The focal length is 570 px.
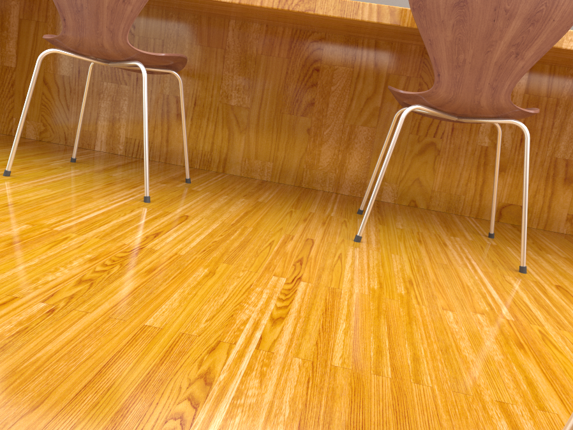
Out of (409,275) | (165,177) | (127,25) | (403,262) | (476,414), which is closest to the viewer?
(476,414)

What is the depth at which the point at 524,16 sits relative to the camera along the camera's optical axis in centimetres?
129

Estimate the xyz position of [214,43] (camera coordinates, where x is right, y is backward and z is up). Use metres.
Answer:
(-0.26, -2.05, 0.63)

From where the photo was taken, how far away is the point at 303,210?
1.71 metres

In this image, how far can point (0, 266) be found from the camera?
0.91 meters

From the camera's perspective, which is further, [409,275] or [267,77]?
[267,77]

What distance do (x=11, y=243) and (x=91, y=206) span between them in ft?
1.14

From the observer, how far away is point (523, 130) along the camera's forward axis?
1367mm

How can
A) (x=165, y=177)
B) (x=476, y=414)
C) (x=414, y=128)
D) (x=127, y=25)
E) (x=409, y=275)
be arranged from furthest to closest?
1. (x=414, y=128)
2. (x=165, y=177)
3. (x=127, y=25)
4. (x=409, y=275)
5. (x=476, y=414)

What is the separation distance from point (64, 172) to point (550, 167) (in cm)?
161

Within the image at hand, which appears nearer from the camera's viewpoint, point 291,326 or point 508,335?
point 291,326

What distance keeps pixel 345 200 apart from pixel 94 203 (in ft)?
2.96

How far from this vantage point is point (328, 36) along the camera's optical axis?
1.99m

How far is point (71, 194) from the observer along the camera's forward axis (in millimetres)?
1454

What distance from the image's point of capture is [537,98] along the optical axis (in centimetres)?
193

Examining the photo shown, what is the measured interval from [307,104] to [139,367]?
1508 millimetres

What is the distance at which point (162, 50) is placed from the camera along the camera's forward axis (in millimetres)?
2083

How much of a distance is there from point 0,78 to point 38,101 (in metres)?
0.18

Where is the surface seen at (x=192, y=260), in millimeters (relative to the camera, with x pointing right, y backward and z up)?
(-182, -1094, -88)

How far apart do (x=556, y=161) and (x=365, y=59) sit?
0.75 meters

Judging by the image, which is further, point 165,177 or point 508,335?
point 165,177

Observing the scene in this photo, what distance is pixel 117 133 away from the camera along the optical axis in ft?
7.12

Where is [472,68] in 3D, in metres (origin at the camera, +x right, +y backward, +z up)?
(0.44, -1.34, 0.35)
